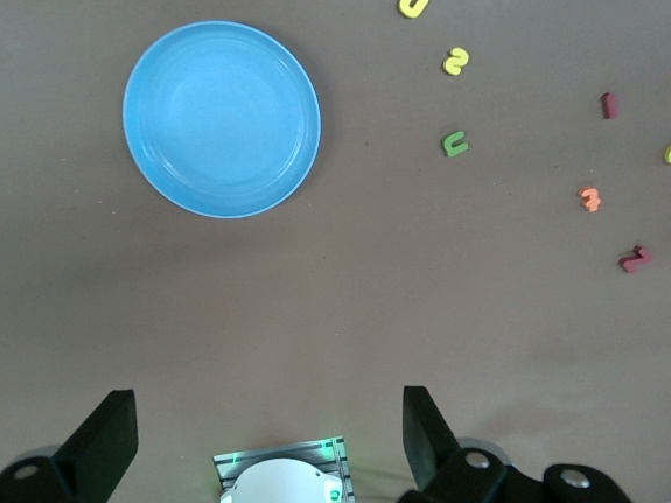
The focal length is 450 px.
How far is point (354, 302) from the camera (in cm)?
57.1
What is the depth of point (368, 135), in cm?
49.1
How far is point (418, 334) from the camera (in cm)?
59.4
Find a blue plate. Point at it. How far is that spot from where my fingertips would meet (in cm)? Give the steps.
Where the fingertips would meet: at (272, 398), depth ≈ 16.4 cm
Blue plate: at (223, 117), depth ≈ 47.1 cm
Ahead = object depth - fingertip depth = 47.1 - 16.4 = 30.7 cm
Right of the fingertips ≈ -7.1 cm
Down from the fingertips ≈ -17.8 cm
Distance = sqrt(ahead^2 + right^2 + down^2) = sqrt(30.7^2 + (-7.1)^2 + (-17.8)^2) = 36.2 cm
